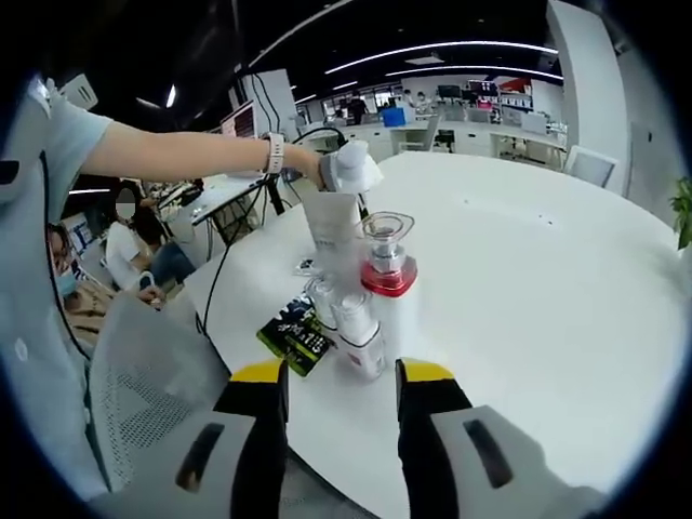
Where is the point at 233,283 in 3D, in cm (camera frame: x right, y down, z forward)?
(-23.1, 5.0, 43.6)

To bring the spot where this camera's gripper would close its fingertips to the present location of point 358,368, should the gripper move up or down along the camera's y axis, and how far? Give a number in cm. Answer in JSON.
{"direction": "down", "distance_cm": 5.2}

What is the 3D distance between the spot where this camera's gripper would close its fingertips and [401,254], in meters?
0.073

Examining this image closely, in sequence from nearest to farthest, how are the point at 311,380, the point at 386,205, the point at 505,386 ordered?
the point at 505,386
the point at 311,380
the point at 386,205

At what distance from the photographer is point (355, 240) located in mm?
170

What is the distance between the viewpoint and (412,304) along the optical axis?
0.173 meters

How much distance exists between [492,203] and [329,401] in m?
0.554

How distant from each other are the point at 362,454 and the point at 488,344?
0.183 metres

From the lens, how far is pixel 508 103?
8.652ft

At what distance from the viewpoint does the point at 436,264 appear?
35.1 cm

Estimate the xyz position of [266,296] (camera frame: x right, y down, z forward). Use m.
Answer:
(-0.135, 0.064, 0.379)

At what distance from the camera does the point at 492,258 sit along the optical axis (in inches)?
12.82

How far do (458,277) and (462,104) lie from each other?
4935mm

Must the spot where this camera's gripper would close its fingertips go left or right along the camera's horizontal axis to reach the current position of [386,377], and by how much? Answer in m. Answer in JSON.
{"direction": "right", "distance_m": 0.035}

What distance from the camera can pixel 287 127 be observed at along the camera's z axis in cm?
359.7

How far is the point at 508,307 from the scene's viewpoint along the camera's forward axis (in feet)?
0.801

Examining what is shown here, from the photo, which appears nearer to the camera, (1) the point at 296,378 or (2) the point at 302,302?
(1) the point at 296,378

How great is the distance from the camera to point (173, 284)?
1250mm

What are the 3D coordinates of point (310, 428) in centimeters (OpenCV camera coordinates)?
(-3.4, 17.4, 18.6)

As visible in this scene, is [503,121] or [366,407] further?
[503,121]

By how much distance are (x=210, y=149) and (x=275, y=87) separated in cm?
462.0

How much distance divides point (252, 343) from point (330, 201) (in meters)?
0.244

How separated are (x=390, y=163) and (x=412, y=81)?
5.022 m

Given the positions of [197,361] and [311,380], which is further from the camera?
[197,361]

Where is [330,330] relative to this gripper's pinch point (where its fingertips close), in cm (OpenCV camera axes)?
(-2.3, 0.8, 6.9)

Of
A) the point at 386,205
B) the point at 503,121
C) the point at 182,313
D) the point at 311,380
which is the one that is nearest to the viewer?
the point at 311,380

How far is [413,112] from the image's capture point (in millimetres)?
2662
